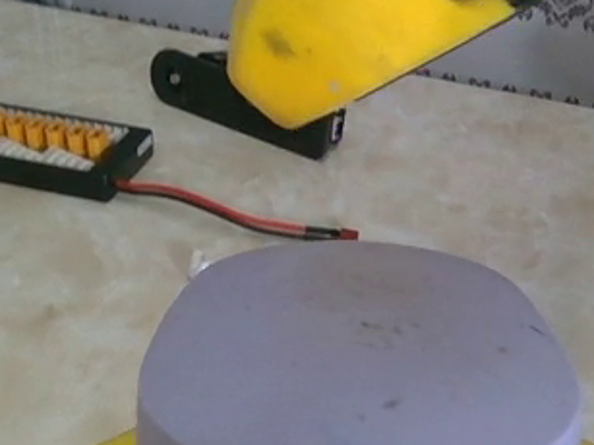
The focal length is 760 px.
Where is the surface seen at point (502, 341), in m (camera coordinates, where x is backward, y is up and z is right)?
(-0.068, -0.011, 0.018)

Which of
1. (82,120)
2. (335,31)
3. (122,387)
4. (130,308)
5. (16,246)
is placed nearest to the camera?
(335,31)

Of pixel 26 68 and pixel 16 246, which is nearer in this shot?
pixel 16 246

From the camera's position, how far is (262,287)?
75 millimetres

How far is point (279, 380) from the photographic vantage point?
0.062 m

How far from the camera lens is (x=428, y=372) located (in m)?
0.062

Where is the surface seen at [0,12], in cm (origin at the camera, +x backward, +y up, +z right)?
(-73.0, 19.9, -27.9)

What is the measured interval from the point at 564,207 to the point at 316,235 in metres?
0.167

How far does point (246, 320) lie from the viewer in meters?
0.070

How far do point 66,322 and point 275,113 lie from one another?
25.9 cm

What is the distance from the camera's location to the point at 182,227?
444 mm

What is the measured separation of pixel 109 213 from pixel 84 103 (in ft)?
0.509

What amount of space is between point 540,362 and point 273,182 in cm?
42.7

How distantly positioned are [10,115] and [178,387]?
48.4 centimetres

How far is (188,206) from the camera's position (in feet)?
1.515

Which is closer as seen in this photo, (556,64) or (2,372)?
(2,372)

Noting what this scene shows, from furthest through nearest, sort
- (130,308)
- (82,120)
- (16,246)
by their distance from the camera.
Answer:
(82,120), (16,246), (130,308)

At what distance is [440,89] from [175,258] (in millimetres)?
311

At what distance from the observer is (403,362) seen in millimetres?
63

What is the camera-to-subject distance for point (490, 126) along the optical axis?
57.6cm

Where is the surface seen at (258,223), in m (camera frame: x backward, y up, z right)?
(-0.434, 0.000, -0.021)

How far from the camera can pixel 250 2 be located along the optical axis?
0.143 m

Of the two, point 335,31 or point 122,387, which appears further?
point 122,387
